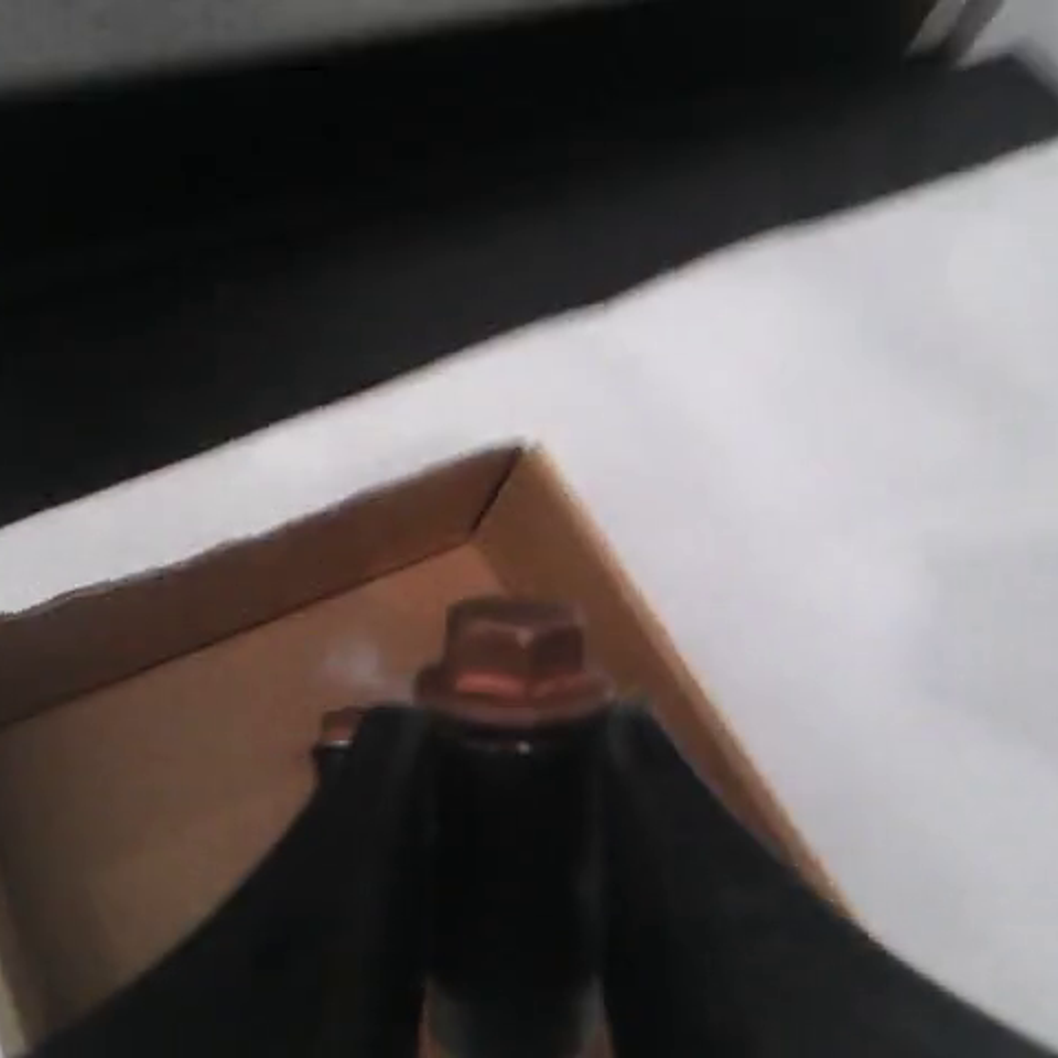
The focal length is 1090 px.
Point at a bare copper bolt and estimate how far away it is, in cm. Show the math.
Position in the image: (510, 671)
Edges: (512, 600), (512, 726)
Apparent size = 726 - 600 = 126 px
True size ≈ 1.3 cm
Depth = focal length * true size / apparent size = 1090 * 1.3 / 126 = 11.2 cm
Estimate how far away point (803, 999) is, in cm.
6.6
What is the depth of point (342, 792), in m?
0.095
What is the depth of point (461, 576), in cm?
25.3
